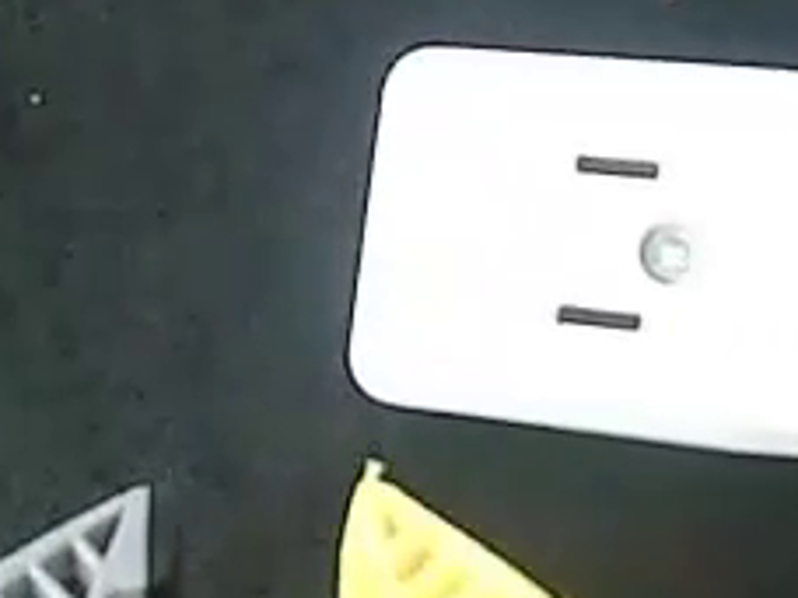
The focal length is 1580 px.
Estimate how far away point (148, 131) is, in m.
0.157
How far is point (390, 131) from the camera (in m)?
0.126
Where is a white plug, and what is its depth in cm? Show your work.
Location: (778, 264)
Edges: (719, 450), (768, 72)
Apparent size = √((768 − 719)² + (450 − 72)²) = 381 px
Actual size ≈ 2.8 cm
Depth = focal length × actual size / apparent size = 1580 × 2.8 / 381 = 11.6 cm
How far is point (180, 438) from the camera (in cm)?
15.2
